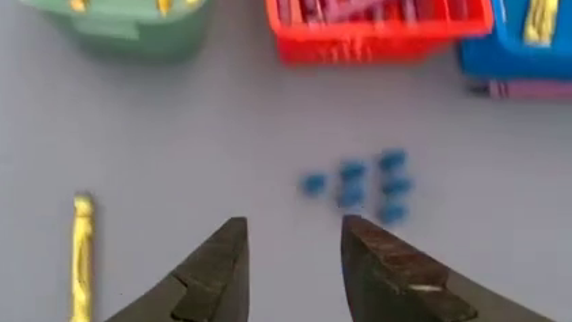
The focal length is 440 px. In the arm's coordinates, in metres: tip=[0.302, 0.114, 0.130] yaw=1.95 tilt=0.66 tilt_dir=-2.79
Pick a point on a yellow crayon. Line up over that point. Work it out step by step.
Yellow crayon: pixel (80, 258)
Where the gripper would land: (268, 279)
Gap right in the picture ≈ -0.096 m
Gap up in the picture ≈ 0.009 m
Picture right, in the arm's axes = (cos(yaw), sin(yaw)) = (cos(1.95), sin(1.95)) = (-0.370, 0.929)
Picture up, in the arm's axes = (-sin(yaw), cos(yaw)) = (-0.929, -0.370)
Move = gap right × picture right + gap up × picture up = -0.096 × (-0.370, 0.929) + 0.009 × (-0.929, -0.370) = (0.027, -0.093) m
New position = tip + move = (0.302, 0.114) + (0.027, -0.093) = (0.329, 0.021) m
Distance to move = √(0.027² + (-0.093)²) = 0.097 m
Lined up to begin with (within 0.02 m)? 0.097 ≥ 0.02, so no
